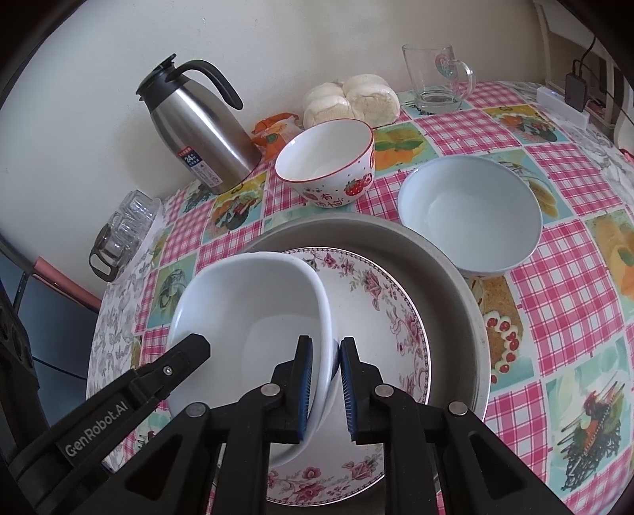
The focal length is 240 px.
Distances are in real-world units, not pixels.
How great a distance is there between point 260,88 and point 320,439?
562 millimetres

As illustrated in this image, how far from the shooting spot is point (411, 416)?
0.063 metres

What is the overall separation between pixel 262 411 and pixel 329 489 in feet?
0.288

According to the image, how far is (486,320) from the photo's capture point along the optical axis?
0.156 metres

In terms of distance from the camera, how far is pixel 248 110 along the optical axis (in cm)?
41.3

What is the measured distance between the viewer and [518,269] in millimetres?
158

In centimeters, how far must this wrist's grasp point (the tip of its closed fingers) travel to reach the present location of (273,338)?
4.6

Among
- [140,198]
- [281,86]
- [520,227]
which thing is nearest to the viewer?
[520,227]

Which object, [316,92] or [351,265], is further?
[316,92]

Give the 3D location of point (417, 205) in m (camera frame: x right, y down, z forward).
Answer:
(0.076, -0.059, 0.178)

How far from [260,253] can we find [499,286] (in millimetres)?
184

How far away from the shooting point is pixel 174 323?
0.442 ft

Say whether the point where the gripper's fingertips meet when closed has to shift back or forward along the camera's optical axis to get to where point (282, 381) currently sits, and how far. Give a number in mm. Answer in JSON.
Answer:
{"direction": "back", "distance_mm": 43}

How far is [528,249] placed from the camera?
0.381 ft

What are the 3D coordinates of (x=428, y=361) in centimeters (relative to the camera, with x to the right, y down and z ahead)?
(5.5, 4.2, 11.1)

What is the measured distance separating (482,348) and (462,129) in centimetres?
30.3

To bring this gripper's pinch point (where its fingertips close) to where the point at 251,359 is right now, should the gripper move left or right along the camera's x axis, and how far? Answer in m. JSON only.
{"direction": "left", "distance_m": 0.051}

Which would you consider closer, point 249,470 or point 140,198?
point 249,470

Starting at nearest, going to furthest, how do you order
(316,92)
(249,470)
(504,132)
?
1. (249,470)
2. (504,132)
3. (316,92)

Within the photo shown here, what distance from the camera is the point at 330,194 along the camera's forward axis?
0.233m

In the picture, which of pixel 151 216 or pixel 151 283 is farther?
pixel 151 216

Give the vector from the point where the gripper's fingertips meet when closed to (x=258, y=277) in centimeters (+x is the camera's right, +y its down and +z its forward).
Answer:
(-3.9, -3.8, 1.7)

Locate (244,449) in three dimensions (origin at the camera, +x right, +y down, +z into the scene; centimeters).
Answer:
(-2.0, 4.5, 5.0)

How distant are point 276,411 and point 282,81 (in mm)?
535

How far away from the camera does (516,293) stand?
15.2 cm

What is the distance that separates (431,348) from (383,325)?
1.52 inches

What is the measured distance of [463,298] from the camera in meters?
0.118
